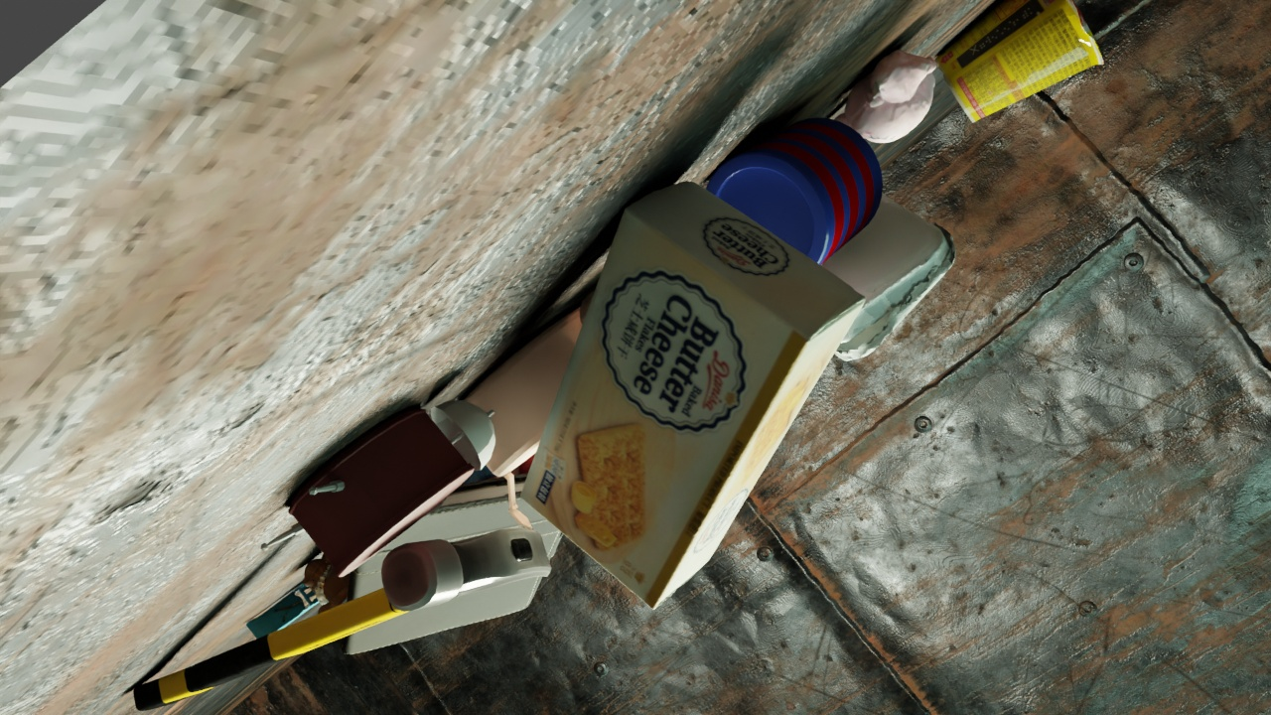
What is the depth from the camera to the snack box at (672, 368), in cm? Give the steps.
Opposite edges: (764, 228), (572, 543)
Real span across the line of sight: about 18.8 cm
Apparent span = sqrt((764 - 572)^2 + (543 - 228)^2) = 369 px
Focal length: about 910 px
Distance = focal length * real span / apparent span = 910 * 18.8 / 369 = 46.4 cm
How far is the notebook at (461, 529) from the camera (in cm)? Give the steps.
Opposite edges: (353, 590), (561, 534)
Real span across the line of sight: about 16.6 cm
Apparent span = sqrt((561 - 353)^2 + (590 - 534)^2) = 215 px
Distance = focal length * real span / apparent span = 910 * 16.6 / 215 = 70.3 cm
